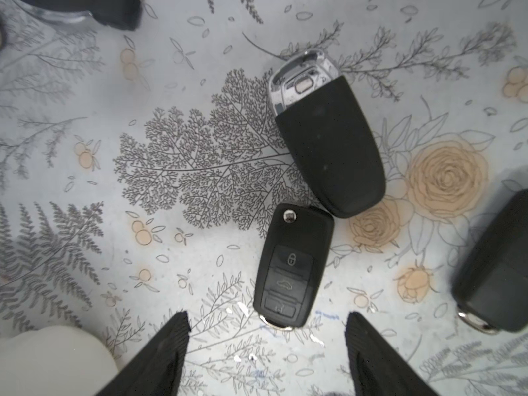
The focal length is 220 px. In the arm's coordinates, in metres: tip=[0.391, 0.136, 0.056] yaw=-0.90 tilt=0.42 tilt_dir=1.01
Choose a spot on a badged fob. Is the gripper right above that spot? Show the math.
Badged fob: at (519, 264)
Spot straight below the gripper: (275, 295)
Error right in the image: about 0.114 m
Error up in the image: about 0.022 m
Image right, in the arm's axes = (cos(yaw), sin(yaw)) = (cos(-0.90), sin(-0.90)) = (0.622, -0.783)
Image up, in the arm's axes = (-sin(yaw), cos(yaw)) = (0.783, 0.622)
Move = error right * image right + error up * image up = 0.114 * (0.622, -0.783) + 0.022 * (0.783, 0.622) = (0.088, -0.076) m
Target = tip + move = (0.391, 0.136) + (0.088, -0.076) = (0.479, 0.060) m
Distance to move = sqrt(0.088^2 + (-0.076)^2) = 0.116 m
Lined up (within 0.02 m)? 0.116 >= 0.02, so no
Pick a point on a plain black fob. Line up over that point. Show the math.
Plain black fob: at (330, 147)
Spot straight below the gripper: (275, 295)
Error right in the image: about 0.027 m
Error up in the image: about 0.073 m
Image right, in the arm's axes = (cos(yaw), sin(yaw)) = (cos(-0.90), sin(-0.90)) = (0.622, -0.783)
Image up, in the arm's axes = (-sin(yaw), cos(yaw)) = (0.783, 0.622)
Move = error right * image right + error up * image up = 0.027 * (0.622, -0.783) + 0.073 * (0.783, 0.622) = (0.074, 0.024) m
Target = tip + move = (0.391, 0.136) + (0.074, 0.024) = (0.465, 0.160) m
Distance to move = sqrt(0.074^2 + 0.024^2) = 0.078 m
Already lined up (within 0.02 m)? 0.078 >= 0.02, so no
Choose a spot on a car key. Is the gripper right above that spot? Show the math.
Car key: at (292, 264)
Spot straight below the gripper: (275, 295)
Error right in the image: about 0.009 m
Error up in the image: about 0.017 m
Image right, in the arm's axes = (cos(yaw), sin(yaw)) = (cos(-0.90), sin(-0.90)) = (0.622, -0.783)
Image up, in the arm's axes = (-sin(yaw), cos(yaw)) = (0.783, 0.622)
Move = error right * image right + error up * image up = 0.009 * (0.622, -0.783) + 0.017 * (0.783, 0.622) = (0.019, 0.004) m
Target = tip + move = (0.391, 0.136) + (0.019, 0.004) = (0.410, 0.140) m
Distance to move = sqrt(0.019^2 + 0.004^2) = 0.019 m
Lined up (within 0.02 m)? 0.019 < 0.02, so yes
